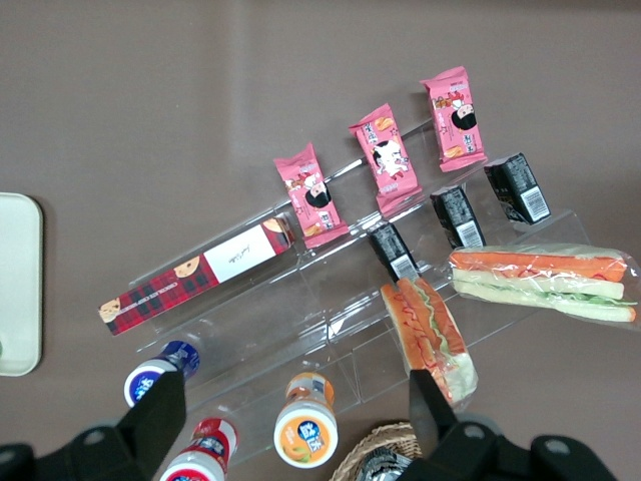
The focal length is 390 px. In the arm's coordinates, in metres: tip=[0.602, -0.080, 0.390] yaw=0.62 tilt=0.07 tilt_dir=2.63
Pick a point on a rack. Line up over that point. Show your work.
Rack: at (331, 322)
Where the gripper would land: (328, 260)
Error right in the picture ≈ 0.002 m
Error up in the picture ≈ -0.089 m
Picture right, in the arm's axes = (cos(yaw), sin(yaw)) = (cos(0.62), sin(0.62)) = (0.814, 0.581)
Picture up, in the arm's axes = (-sin(yaw), cos(yaw)) = (-0.581, 0.814)
Move = error right × picture right + error up × picture up = 0.002 × (0.814, 0.581) + (-0.089) × (-0.581, 0.814) = (0.053, -0.071) m
New position = tip + move = (0.602, -0.080) + (0.053, -0.071) = (0.655, -0.151) m
Distance to move = √(0.053² + (-0.071)²) = 0.089 m
Lined up before moving (within 0.02 m)? 0.089 ≥ 0.02, so no
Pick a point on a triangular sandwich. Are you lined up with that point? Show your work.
Triangular sandwich: at (546, 279)
Where the gripper would land: (328, 260)
Error right in the picture ≈ 0.194 m
Error up in the picture ≈ 0.004 m
Picture right, in the arm's axes = (cos(yaw), sin(yaw)) = (cos(0.62), sin(0.62)) = (0.814, 0.581)
Picture up, in the arm's axes = (-sin(yaw), cos(yaw)) = (-0.581, 0.814)
Move = error right × picture right + error up × picture up = 0.194 × (0.814, 0.581) + 0.004 × (-0.581, 0.814) = (0.156, 0.116) m
New position = tip + move = (0.602, -0.080) + (0.156, 0.116) = (0.758, 0.036) m
Distance to move = √(0.156² + 0.116²) = 0.194 m
Lined up (within 0.02 m)? 0.194 ≥ 0.02, so no
